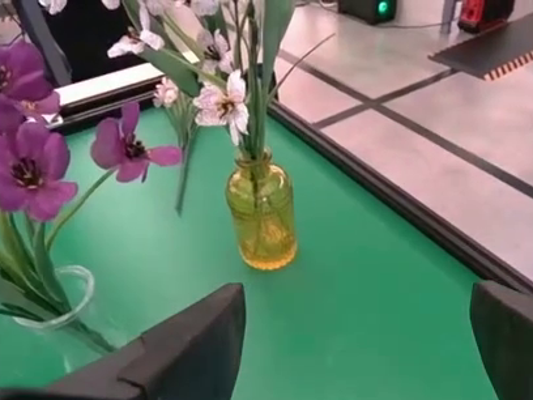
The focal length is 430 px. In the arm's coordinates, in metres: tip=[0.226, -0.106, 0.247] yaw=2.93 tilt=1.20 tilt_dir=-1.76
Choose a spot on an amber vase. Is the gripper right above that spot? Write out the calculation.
Amber vase: at (258, 191)
Where the gripper would land: below the picture
Error right in the picture ≈ -0.072 m
Error up in the picture ≈ 0.250 m
Picture right, in the arm's axes = (cos(yaw), sin(yaw)) = (cos(2.93), sin(2.93)) = (-0.978, 0.210)
Picture up, in the arm's axes = (-sin(yaw), cos(yaw)) = (-0.210, -0.978)
Move = error right × picture right + error up × picture up = -0.072 × (-0.978, 0.210) + 0.250 × (-0.210, -0.978) = (0.018, -0.260) m
Target = tip + move = (0.226, -0.106) + (0.018, -0.260) = (0.244, -0.366) m
Length of the move = √(0.018² + (-0.260)²) = 0.261 m
Lined up (within 0.02 m)? 0.261 ≥ 0.02, so no
